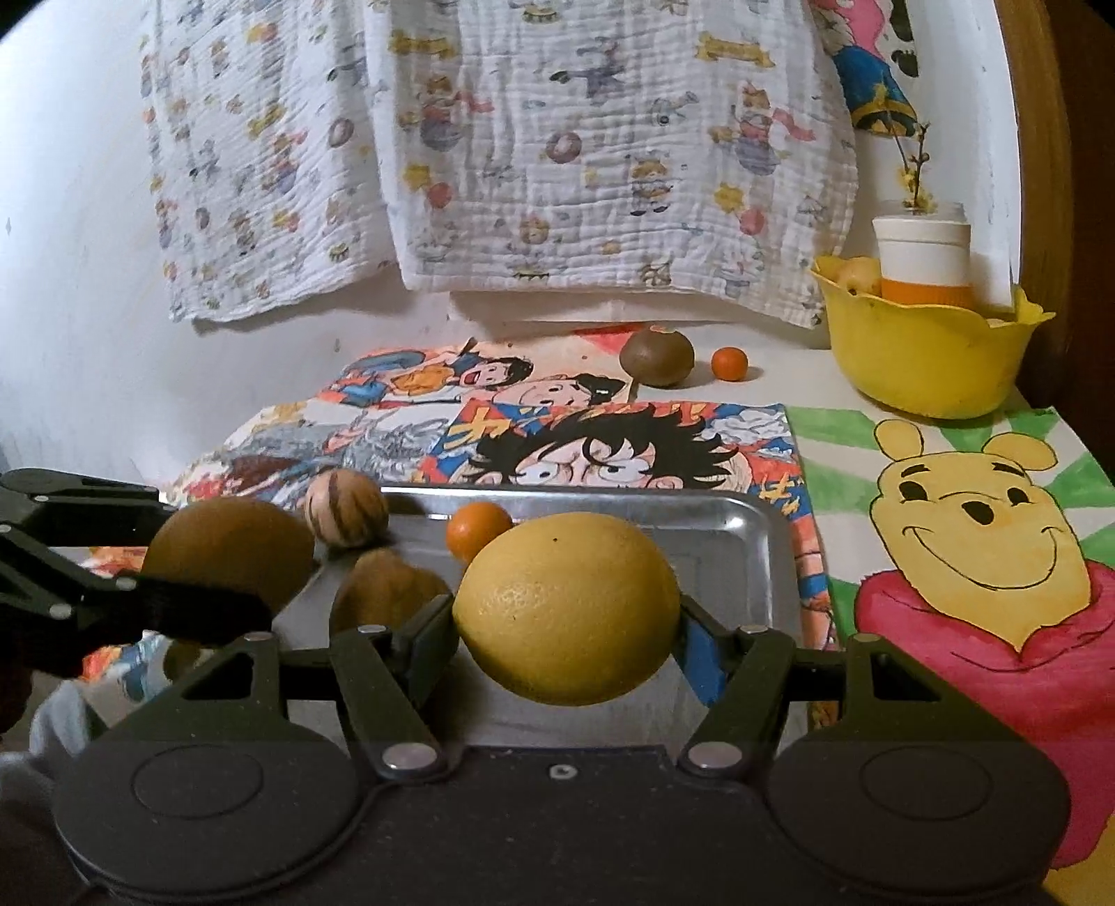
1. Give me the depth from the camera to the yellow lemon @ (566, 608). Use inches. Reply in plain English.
The camera sees the yellow lemon @ (566, 608) at a depth of 4.4 in.
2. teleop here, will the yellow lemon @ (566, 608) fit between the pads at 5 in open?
Yes.
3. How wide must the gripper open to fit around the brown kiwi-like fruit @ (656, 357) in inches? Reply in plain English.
For the brown kiwi-like fruit @ (656, 357), the width is 2.6 in.
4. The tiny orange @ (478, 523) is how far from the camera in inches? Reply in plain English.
Seen from the camera, the tiny orange @ (478, 523) lies at a depth of 10.1 in.
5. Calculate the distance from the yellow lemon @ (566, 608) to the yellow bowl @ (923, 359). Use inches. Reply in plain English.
The yellow lemon @ (566, 608) and the yellow bowl @ (923, 359) sit about 13.0 in from each other.
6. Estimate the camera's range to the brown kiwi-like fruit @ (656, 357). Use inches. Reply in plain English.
In camera coordinates, the brown kiwi-like fruit @ (656, 357) has a depth of 17.1 in.
